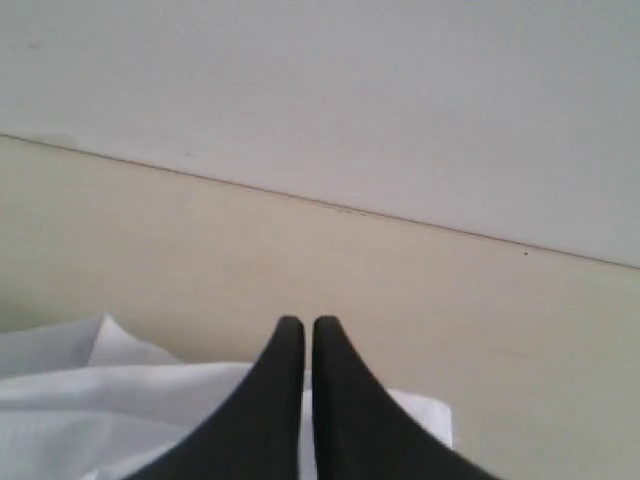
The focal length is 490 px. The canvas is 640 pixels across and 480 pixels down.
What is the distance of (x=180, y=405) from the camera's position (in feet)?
0.57

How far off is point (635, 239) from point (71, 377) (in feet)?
0.80

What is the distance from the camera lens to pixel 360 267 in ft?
0.71

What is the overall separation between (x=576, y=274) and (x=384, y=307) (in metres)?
0.10

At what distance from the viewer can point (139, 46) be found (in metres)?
0.18

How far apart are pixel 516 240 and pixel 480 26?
111 mm

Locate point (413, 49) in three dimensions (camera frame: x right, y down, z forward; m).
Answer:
(0.032, -0.058, 0.168)

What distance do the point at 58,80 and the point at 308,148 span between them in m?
0.10

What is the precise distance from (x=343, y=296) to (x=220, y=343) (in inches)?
2.12

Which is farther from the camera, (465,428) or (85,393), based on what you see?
(465,428)

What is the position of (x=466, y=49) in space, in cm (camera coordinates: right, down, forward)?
(5.0, -5.7, 16.6)

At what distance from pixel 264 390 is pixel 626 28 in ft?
0.51

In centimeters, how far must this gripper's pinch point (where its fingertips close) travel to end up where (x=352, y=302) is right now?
9.0

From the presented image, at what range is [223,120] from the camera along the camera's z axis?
0.19 meters

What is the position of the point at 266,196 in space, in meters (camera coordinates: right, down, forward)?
(-0.023, -0.010, 0.221)

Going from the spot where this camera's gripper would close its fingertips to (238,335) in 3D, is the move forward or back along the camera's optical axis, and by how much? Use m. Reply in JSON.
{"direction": "forward", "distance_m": 0.075}

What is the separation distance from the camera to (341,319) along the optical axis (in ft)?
0.67

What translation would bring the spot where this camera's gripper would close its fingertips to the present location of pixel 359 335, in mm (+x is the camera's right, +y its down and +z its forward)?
(18, 16, 84)

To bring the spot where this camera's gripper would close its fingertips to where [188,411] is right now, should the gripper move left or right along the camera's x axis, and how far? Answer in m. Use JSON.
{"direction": "left", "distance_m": 0.045}

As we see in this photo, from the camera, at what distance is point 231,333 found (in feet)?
0.64

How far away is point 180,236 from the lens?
0.675 feet

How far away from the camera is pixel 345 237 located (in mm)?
220

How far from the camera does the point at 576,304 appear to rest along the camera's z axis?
229 mm

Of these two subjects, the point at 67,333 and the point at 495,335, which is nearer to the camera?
the point at 67,333
